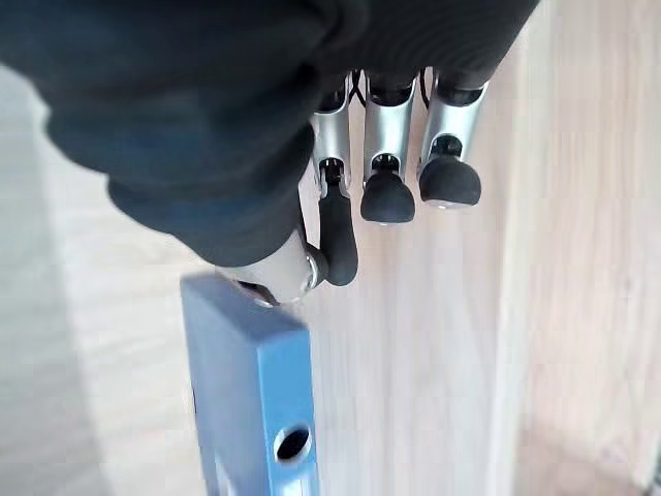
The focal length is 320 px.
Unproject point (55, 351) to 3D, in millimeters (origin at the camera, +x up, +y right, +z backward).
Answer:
(-95, -280, -352)

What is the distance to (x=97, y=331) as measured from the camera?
0.370 metres

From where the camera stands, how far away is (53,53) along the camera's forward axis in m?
0.040

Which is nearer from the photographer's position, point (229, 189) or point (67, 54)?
point (67, 54)

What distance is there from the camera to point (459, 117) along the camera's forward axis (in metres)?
0.116

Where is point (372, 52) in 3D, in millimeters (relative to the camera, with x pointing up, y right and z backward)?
(40, 11, -62)

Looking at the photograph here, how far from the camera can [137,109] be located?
0.153 feet

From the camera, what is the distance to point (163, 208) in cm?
6.3

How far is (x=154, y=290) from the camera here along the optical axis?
0.390 m

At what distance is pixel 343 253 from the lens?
130mm

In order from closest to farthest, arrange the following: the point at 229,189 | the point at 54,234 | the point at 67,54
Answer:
the point at 67,54
the point at 229,189
the point at 54,234

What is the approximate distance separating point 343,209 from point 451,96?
55 mm

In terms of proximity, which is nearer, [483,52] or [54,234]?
[483,52]

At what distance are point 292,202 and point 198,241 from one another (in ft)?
0.073

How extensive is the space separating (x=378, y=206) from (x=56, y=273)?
1.230ft

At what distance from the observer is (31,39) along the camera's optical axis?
1.52 inches

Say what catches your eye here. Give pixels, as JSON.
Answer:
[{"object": "blue folder", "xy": [257, 398]}]

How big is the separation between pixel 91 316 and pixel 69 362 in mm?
53
